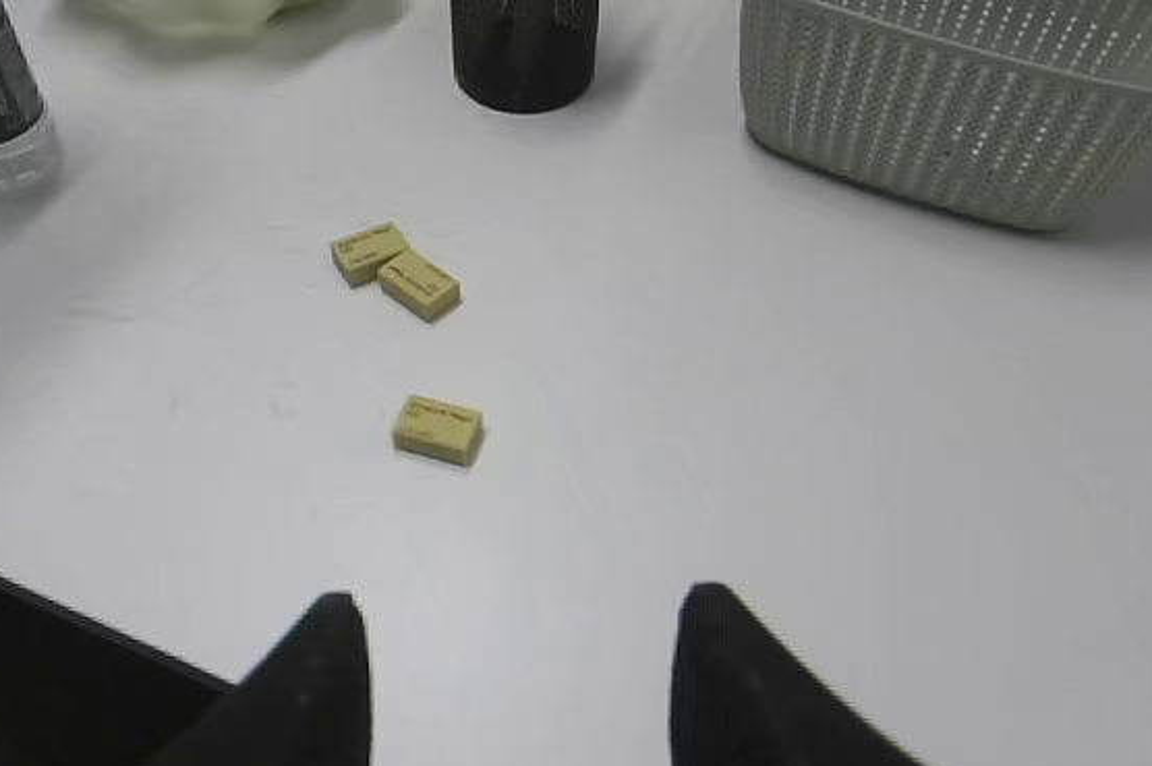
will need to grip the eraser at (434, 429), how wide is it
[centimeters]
approximately 2.1cm
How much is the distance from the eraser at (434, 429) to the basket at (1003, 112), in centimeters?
approximately 26.7cm
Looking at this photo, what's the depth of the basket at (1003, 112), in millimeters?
approximately 420mm
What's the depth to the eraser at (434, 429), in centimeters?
approximately 38.5cm
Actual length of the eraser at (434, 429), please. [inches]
approximately 1.3in
